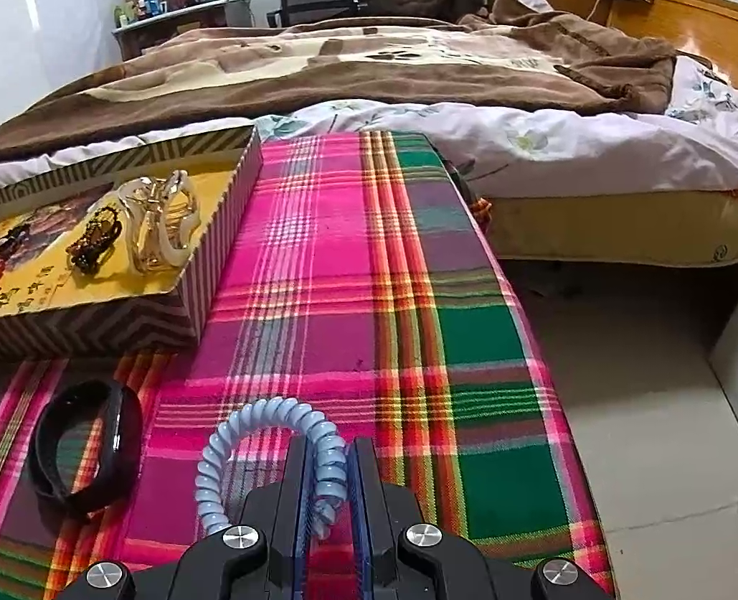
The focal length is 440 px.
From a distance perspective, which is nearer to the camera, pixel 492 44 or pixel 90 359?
pixel 90 359

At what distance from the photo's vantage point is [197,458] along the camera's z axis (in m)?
0.156

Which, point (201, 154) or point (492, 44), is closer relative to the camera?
point (201, 154)

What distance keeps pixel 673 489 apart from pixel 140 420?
83.0cm

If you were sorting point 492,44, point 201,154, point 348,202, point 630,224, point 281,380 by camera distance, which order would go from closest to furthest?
point 281,380 → point 348,202 → point 201,154 → point 630,224 → point 492,44

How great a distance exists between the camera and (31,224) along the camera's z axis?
331mm

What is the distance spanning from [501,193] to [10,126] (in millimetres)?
1022

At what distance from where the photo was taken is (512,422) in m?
0.165

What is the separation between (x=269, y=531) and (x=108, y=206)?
35.3 cm

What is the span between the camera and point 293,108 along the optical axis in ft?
2.214

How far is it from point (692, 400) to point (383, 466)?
90.5cm

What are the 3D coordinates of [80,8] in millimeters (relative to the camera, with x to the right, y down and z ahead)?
(-1476, -1636, 1611)

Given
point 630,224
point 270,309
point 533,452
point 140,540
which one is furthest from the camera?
point 630,224

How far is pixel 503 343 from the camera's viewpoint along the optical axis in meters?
0.197

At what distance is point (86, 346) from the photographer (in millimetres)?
196

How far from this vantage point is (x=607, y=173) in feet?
1.997

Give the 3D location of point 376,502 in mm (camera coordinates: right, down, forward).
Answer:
(2, 41, 83)

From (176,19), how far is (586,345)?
2.700 meters

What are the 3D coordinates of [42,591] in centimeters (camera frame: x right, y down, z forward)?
(-12.2, 10.9, 10.5)

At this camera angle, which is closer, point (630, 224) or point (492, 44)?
point (630, 224)

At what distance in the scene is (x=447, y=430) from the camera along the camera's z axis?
165 mm

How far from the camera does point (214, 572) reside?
0.059 meters

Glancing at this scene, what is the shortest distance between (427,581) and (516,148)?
634 millimetres
